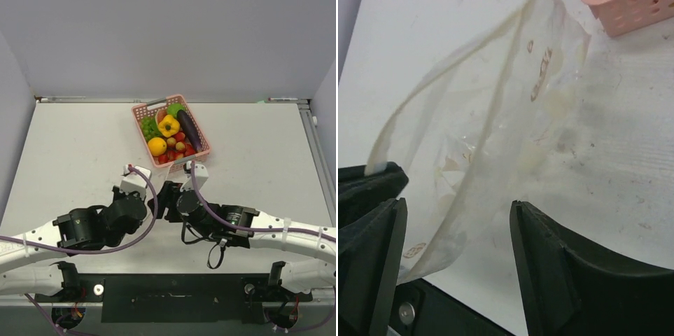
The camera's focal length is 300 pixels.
Query: From the camera's point of view, is the surface at x=353, y=157 or the surface at x=384, y=220 farther away?
A: the surface at x=384, y=220
B: the surface at x=353, y=157
Result: B
Query: How far does the surface at x=632, y=44 sit from the surface at x=523, y=239?
A: 43.0 cm
B: 28.6 cm
Result: B
Query: If I'm looking through this camera, how far away is the surface at x=673, y=227?
A: 28.9 cm
B: 14.3 cm
Result: A
